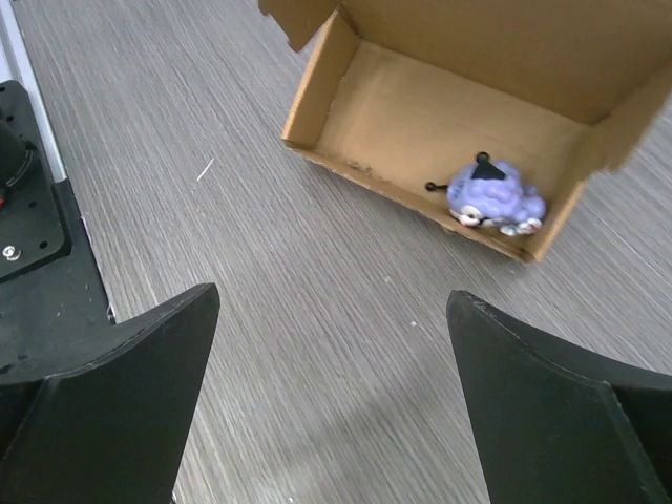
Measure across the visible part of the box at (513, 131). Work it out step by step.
Real span: about 19.7 cm
Opposite edges: (284, 131), (646, 131)
Apparent span = 646 - 284 = 362 px
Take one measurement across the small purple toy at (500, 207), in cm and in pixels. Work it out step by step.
Real span: about 5.6 cm
Opposite edges: (462, 169), (527, 234)
Apparent span = sqrt((527 - 462)^2 + (234 - 169)^2) = 92 px
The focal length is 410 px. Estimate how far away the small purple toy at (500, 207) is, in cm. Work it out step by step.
Depth = focal length * real span / apparent span = 410 * 5.6 / 92 = 25.0 cm
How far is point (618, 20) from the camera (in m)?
0.165
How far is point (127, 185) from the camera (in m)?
0.324
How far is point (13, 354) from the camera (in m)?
0.266
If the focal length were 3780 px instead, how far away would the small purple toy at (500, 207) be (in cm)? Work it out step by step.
Depth = focal length * real span / apparent span = 3780 * 5.6 / 92 = 230.1 cm
